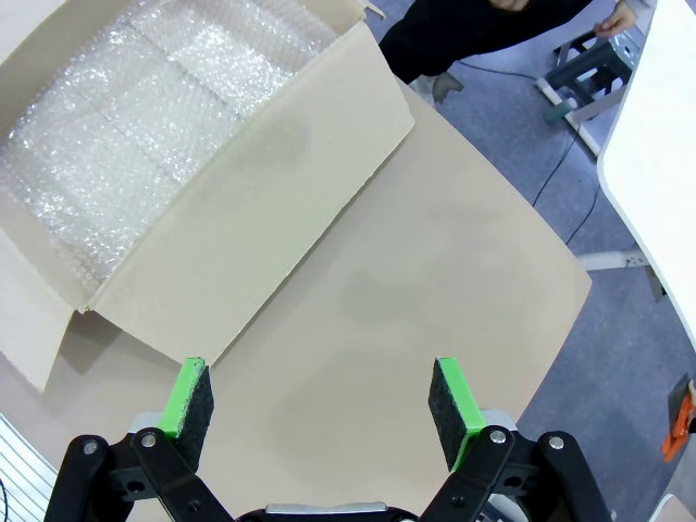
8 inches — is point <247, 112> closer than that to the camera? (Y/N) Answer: N
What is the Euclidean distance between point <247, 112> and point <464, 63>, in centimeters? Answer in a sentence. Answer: The 3D distance between point <247, 112> and point <464, 63> comes to 149.0 centimeters.
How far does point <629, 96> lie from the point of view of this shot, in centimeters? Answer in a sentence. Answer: Along the camera's viewing axis, point <629, 96> is 56.3 centimeters out.
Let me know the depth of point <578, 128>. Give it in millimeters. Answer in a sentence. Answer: The estimated depth of point <578, 128> from the camera is 1617 millimeters.
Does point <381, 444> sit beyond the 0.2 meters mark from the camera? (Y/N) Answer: Y
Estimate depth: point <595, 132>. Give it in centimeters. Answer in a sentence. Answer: Looking through the camera, point <595, 132> is about 165.8 centimeters away.
